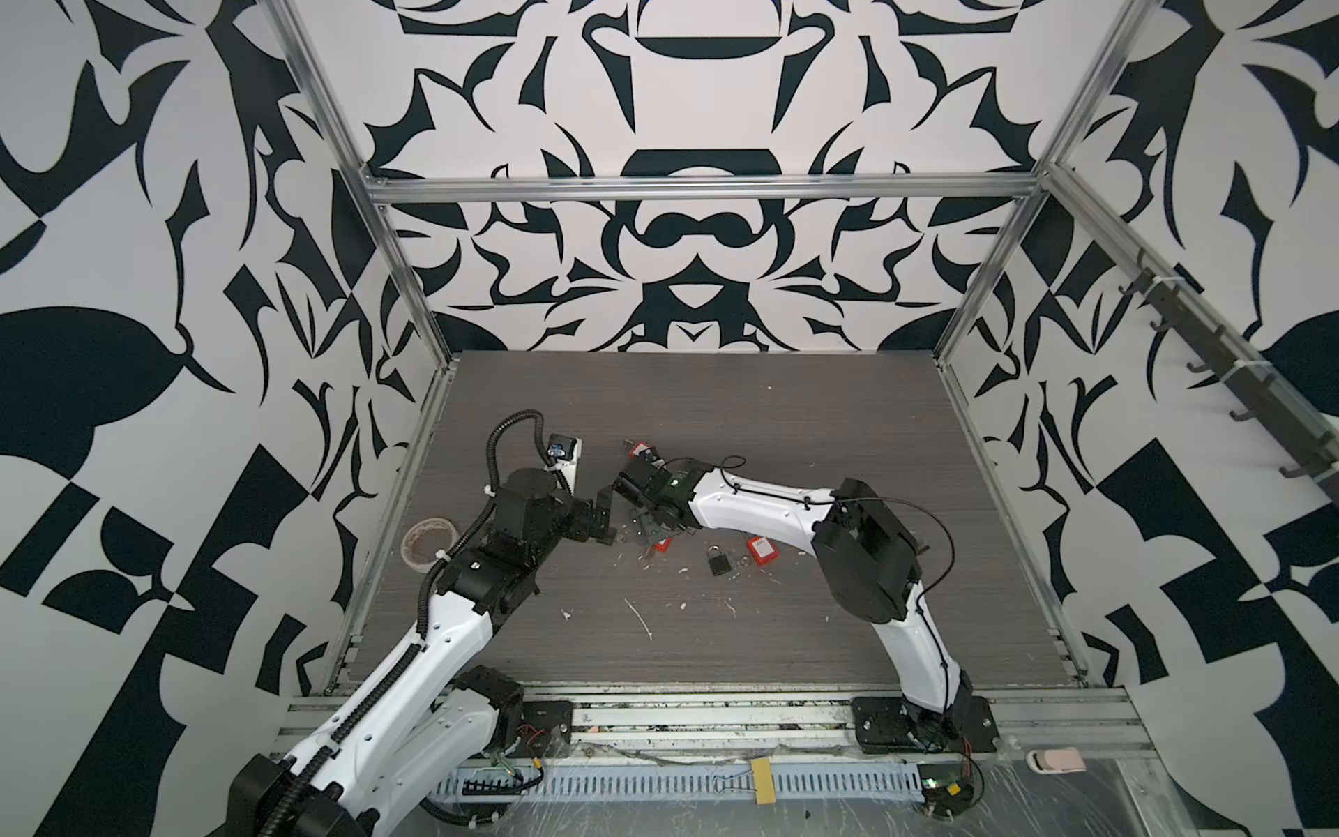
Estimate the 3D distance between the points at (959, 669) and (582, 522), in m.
0.512
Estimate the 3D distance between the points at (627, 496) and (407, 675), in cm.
35.9
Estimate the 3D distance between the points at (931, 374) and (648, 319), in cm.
67.5
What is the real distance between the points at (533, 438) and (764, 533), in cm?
29.9
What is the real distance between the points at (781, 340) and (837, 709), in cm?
78.5
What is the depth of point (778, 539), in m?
0.598
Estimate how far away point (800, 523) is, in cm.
55.6
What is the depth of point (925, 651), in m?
0.595
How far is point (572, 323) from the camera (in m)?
1.224
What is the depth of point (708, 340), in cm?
126.4
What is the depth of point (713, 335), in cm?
125.4
